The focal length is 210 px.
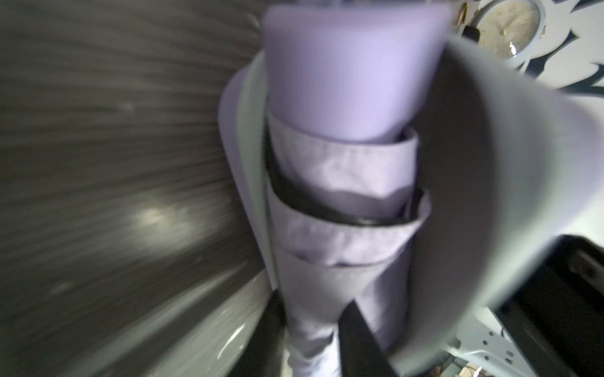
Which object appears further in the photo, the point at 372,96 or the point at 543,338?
the point at 543,338

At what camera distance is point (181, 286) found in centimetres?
6.8

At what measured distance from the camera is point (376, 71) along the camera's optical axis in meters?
0.049

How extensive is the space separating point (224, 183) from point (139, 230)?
2.4 cm

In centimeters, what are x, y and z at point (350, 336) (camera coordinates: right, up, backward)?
(1.3, -4.6, -6.6)

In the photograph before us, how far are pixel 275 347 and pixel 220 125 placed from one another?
0.223ft

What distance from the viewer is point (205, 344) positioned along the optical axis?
86 millimetres

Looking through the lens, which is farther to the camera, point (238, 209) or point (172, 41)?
point (238, 209)

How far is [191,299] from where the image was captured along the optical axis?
0.073 meters

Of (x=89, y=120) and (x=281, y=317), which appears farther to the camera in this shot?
(x=281, y=317)

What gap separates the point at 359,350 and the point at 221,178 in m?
0.062

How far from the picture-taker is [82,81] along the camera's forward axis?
0.120 ft

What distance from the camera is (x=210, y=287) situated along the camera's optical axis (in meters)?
0.079

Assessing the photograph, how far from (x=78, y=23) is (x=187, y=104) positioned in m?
0.019

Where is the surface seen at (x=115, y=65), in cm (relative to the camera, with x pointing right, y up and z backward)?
(-3.6, 2.0, -3.9)

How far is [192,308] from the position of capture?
0.075 m

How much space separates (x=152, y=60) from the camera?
0.043 meters
